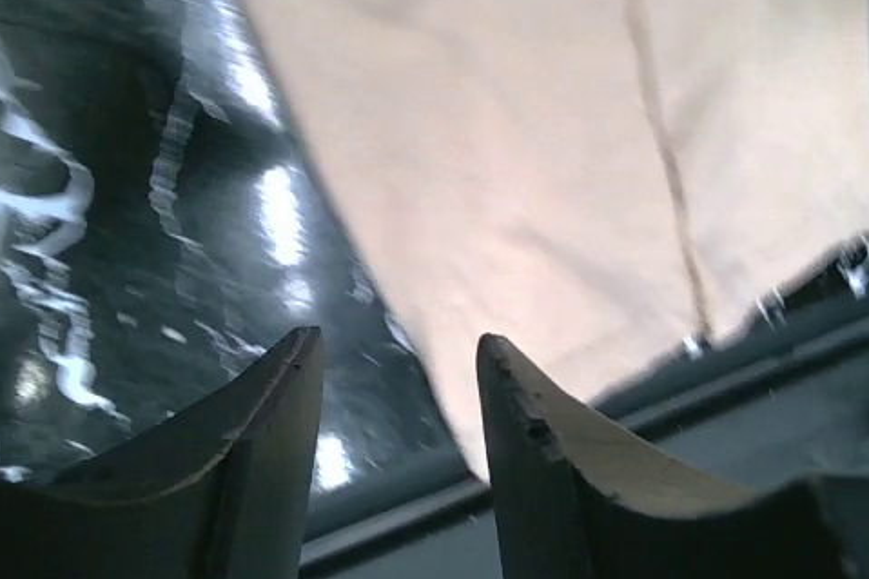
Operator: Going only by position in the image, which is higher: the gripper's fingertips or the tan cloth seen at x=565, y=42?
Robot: the tan cloth seen at x=565, y=42
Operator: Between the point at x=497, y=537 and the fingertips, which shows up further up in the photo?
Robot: the fingertips
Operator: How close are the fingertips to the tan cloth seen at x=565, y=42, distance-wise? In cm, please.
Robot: 13.4cm
